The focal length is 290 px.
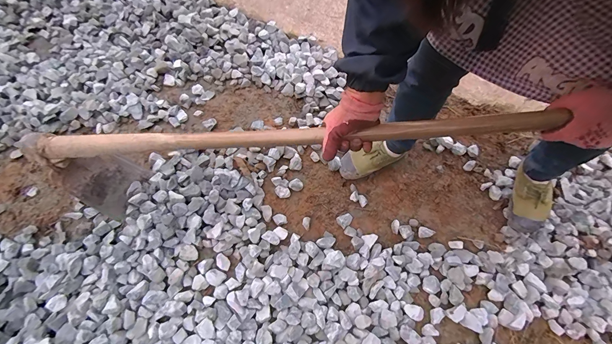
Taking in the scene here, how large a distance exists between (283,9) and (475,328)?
1150mm

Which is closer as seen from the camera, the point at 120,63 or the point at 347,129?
the point at 347,129

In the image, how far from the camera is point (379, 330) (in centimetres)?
68.7

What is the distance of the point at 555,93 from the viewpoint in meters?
0.47

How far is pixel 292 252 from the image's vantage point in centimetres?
72.6

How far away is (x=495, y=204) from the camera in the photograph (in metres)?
0.84

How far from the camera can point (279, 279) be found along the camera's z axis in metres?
0.70

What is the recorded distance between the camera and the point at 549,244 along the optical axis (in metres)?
0.76

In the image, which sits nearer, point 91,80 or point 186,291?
point 186,291

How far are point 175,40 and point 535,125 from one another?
101.7 centimetres

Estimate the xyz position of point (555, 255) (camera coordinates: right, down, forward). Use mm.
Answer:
(653, 218, 744)

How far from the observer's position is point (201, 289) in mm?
695

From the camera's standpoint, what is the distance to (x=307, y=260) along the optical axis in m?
0.73

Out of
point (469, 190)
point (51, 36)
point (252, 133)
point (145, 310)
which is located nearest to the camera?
point (252, 133)

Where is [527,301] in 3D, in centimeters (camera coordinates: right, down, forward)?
(55.1, 32.2, 70.8)

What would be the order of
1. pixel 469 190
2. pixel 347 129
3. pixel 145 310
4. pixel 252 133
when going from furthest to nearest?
pixel 469 190 → pixel 145 310 → pixel 252 133 → pixel 347 129

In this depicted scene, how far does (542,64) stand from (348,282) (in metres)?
0.59

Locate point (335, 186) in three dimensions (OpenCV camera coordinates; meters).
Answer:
(0.086, 0.042, 0.840)

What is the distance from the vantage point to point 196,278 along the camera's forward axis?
27.55 inches

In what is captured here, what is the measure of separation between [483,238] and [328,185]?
0.46 meters

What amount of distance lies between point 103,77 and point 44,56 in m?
0.24

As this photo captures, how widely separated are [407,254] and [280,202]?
1.204 ft

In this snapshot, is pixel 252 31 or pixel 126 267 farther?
pixel 252 31
